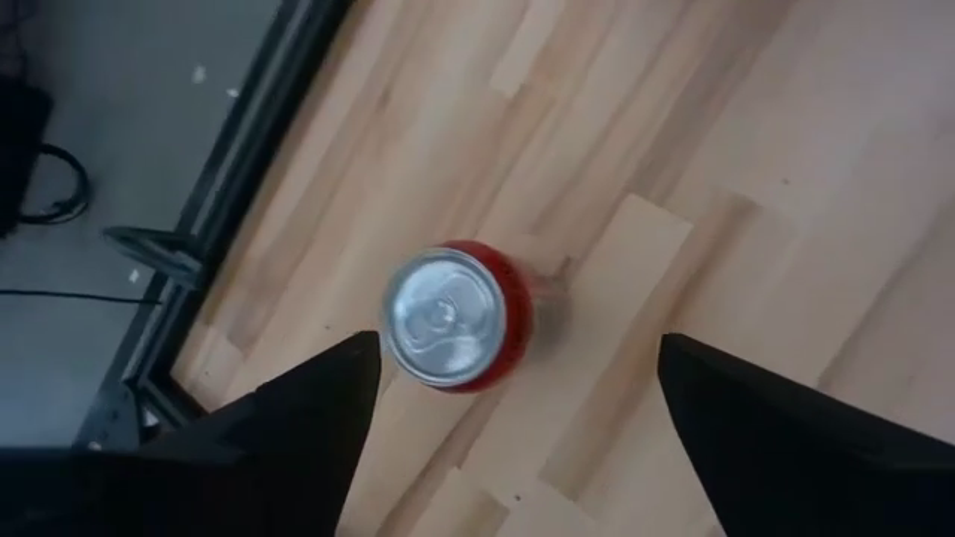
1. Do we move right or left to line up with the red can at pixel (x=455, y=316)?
left
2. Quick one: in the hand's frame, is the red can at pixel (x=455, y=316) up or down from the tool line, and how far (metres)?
0.024 down
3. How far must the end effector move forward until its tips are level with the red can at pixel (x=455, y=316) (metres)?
0.072
